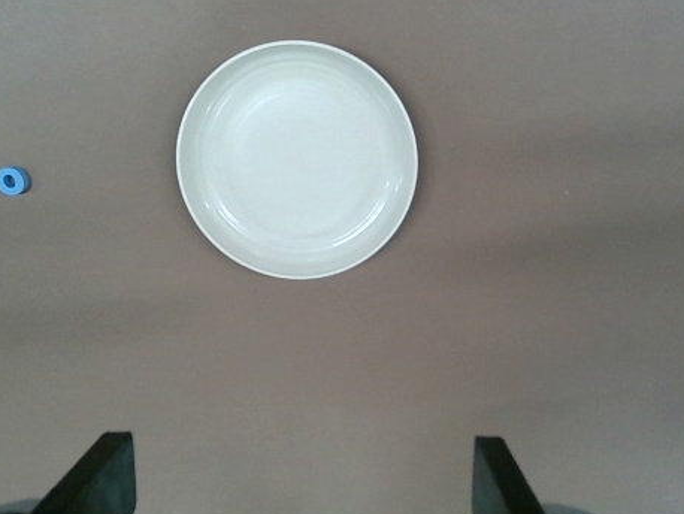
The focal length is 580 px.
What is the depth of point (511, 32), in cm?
46.3
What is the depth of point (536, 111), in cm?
48.2
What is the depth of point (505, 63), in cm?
47.0
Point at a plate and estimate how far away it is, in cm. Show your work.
Pixel: (299, 145)
Opposite edges: (176, 159), (417, 159)
Apparent size = 417 − 176 = 241 px
True size ≈ 19.8 cm
Depth = focal length × true size / apparent size = 580 × 19.8 / 241 = 47.7 cm
